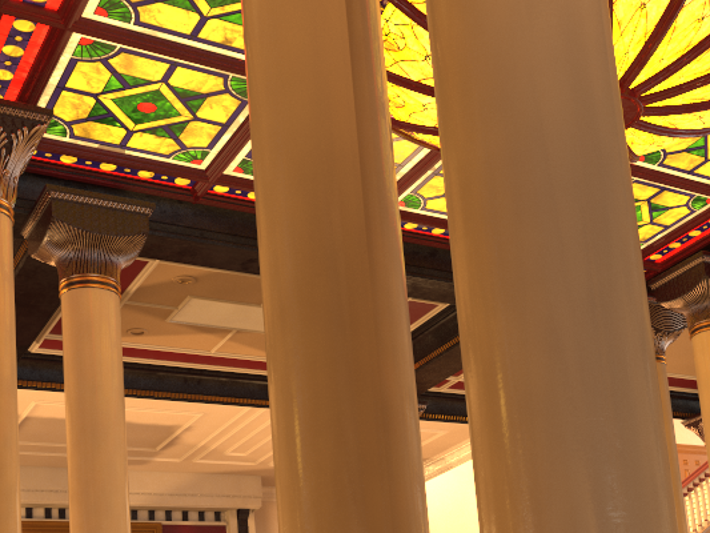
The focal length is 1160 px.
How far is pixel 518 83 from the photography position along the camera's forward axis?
2.14 metres

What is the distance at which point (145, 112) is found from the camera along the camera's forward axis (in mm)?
7653

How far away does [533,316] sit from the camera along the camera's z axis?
1969mm

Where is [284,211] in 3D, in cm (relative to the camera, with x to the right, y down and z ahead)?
(-16, -12, 289)

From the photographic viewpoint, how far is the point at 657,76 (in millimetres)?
6469

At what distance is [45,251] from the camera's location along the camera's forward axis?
7957 millimetres

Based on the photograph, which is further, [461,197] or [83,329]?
[83,329]

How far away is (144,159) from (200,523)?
29.3ft

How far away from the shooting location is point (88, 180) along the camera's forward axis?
8262mm

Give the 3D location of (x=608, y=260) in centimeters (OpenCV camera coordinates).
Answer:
(43, -2, 201)

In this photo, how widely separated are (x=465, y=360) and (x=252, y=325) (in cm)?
892

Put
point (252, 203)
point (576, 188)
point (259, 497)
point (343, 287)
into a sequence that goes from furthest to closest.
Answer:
point (259, 497) → point (252, 203) → point (343, 287) → point (576, 188)

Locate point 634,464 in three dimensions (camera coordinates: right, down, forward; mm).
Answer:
(461, 316, 1865)

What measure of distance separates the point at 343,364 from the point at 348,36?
2.77 ft

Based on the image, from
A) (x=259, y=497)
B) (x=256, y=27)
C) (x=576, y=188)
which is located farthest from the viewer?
(x=259, y=497)

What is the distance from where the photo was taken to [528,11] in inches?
86.2

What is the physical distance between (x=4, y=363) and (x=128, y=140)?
6.44 ft

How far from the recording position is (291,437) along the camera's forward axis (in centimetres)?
268

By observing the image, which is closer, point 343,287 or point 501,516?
point 501,516

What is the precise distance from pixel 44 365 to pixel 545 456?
9.89m

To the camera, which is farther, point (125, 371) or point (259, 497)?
point (259, 497)

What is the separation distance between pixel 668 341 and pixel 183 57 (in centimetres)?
506

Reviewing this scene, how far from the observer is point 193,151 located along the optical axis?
8.09m
